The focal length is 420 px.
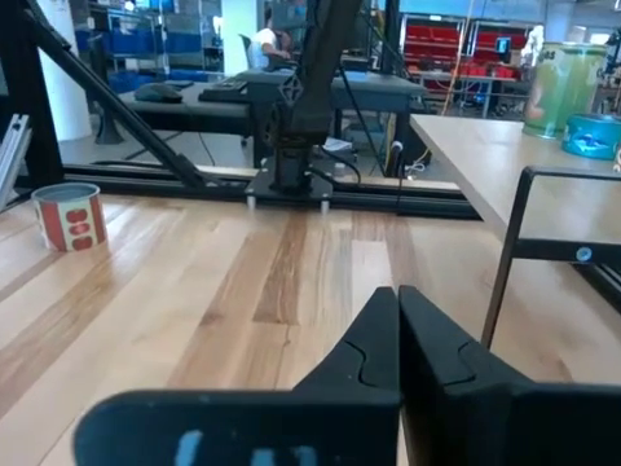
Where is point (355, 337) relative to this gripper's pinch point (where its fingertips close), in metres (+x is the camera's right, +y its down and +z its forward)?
(-0.013, -0.001, -0.034)

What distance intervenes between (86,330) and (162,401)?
374mm

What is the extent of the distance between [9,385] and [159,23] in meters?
4.09

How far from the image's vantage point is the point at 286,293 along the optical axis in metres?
0.42

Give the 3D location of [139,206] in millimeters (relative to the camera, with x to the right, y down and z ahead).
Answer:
(-242, -38, 614)

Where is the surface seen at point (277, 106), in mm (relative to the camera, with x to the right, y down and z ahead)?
(-44, -173, 575)

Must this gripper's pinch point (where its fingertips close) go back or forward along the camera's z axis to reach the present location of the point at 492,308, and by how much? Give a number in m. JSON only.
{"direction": "forward", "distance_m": 0.104}

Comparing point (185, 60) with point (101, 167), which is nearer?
point (101, 167)

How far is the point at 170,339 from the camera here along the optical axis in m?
0.35

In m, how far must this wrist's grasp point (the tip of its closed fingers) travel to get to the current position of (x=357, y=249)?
0.40

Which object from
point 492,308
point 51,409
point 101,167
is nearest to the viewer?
point 492,308

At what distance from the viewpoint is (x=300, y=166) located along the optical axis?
0.62m

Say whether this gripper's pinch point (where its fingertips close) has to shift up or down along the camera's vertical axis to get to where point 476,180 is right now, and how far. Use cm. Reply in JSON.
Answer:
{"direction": "up", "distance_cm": 5.7}

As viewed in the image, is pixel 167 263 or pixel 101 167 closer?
pixel 167 263

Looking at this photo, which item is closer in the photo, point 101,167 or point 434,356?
point 434,356

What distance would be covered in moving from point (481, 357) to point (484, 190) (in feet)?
0.73

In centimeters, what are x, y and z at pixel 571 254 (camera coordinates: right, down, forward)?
(13.0, 1.1, 19.3)

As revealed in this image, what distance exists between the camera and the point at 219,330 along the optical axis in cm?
36.1

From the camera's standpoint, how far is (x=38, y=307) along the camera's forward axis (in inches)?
15.30

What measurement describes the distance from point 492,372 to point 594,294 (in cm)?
46.7

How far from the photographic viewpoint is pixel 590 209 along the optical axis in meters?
0.23

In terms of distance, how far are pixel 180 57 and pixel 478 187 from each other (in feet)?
13.54

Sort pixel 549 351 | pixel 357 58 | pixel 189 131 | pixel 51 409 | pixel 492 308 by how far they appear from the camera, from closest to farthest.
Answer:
pixel 492 308, pixel 51 409, pixel 549 351, pixel 189 131, pixel 357 58

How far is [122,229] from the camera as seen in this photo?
54.0 centimetres

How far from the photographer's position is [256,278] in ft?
1.45

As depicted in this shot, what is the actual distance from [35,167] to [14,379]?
423mm

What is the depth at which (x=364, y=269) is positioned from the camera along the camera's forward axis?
463 millimetres
